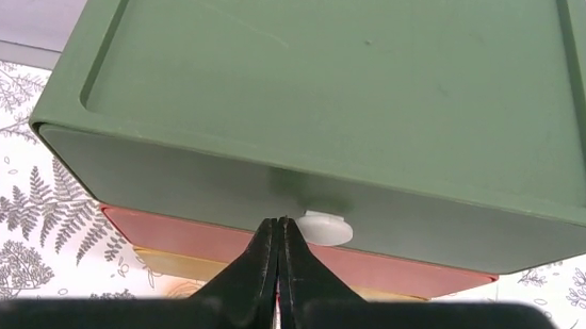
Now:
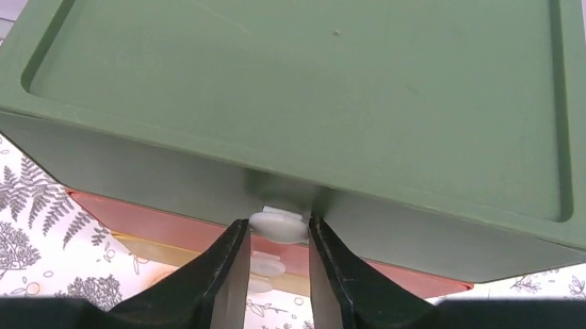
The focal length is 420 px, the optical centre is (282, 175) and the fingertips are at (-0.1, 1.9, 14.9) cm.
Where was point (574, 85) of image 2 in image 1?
out of view
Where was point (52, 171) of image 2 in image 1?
[92, 188]
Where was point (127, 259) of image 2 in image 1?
[141, 273]
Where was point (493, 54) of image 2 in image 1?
[512, 57]
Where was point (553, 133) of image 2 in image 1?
[576, 129]
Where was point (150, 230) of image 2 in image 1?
[174, 242]
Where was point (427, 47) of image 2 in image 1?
[451, 52]
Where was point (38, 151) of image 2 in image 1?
[87, 169]
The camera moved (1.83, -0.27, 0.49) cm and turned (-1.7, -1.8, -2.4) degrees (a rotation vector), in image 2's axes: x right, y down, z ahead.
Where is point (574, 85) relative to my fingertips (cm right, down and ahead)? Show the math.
Same point in image 1: out of view, so can't triangulate
Depth ≈ 14.0 cm
Right of the camera ≈ 9.9 cm
Down from the camera ≈ -3.0 cm
From the fingertips = (right, down, depth) - fingertips = (9.9, -3.0, 14.0) - (-0.1, 1.9, 14.9) = (10.0, -4.9, -0.9) cm
Is that point where the fingertips would close? no
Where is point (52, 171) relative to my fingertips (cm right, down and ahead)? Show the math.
Same point in image 1: (92, 188)
Lens distortion: small
Corrected for the turn = (92, 188) rotated by (1.7, 1.8, 2.4) degrees = (108, 168)
Shift in x = 108 - 52 = 56 px
Pixels from centre = 108 - 282 = -174 px
Depth = (focal length * move right - pixels from centre * move ahead) / shift = (420 * 1.83 - (-174) * 0.49) / 56 = (768.6 - (-85.26)) / 56 = 853.86 / 56 = 15.2 cm
Right of the camera = (x - centre x) * depth / focal length = (52 - 282) * 15.2 / 420 = -8.3 cm
Down from the camera = (y - centre y) * depth / focal length = (171 - 175) * 15.2 / 420 = -0.1 cm
From the fingertips = (right, down, depth) - fingertips = (-8.3, -0.1, 15.2) - (-0.1, 1.9, 14.9) = (-8.2, -2.0, 0.3) cm
Is that point where the fingertips would close? no
